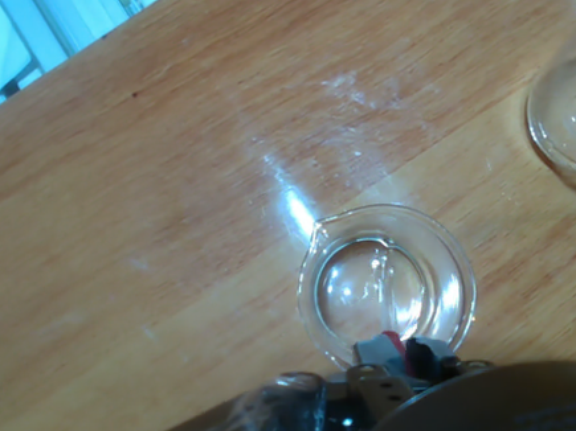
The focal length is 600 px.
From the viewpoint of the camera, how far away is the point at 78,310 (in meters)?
0.343

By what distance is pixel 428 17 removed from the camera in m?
0.345

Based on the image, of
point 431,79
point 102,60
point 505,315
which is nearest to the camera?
point 505,315

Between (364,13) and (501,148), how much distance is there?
110mm

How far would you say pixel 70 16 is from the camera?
14.54 inches

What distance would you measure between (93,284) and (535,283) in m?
0.245

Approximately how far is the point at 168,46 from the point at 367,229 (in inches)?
6.30

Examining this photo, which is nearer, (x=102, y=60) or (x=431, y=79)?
(x=431, y=79)

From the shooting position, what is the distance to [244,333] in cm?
33.2

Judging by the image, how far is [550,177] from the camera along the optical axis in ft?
1.072

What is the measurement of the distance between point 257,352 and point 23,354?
134 millimetres

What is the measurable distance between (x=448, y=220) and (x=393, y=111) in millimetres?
69

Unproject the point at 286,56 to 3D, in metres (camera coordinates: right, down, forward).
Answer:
(-0.001, -0.093, 0.351)

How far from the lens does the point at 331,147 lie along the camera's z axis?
13.45 inches

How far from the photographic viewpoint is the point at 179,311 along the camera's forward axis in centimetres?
33.7

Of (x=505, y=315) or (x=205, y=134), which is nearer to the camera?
(x=505, y=315)

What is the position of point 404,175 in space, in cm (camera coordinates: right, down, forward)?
(6.5, -2.3, 33.5)

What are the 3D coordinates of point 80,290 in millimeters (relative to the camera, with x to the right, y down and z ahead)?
(-119, 43, 344)

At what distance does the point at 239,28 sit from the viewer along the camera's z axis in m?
0.356

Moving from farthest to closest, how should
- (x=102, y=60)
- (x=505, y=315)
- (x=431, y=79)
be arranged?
(x=102, y=60), (x=431, y=79), (x=505, y=315)

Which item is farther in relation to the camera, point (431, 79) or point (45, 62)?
point (45, 62)

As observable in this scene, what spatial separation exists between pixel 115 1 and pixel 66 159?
0.330ft

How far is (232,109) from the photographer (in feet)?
1.150
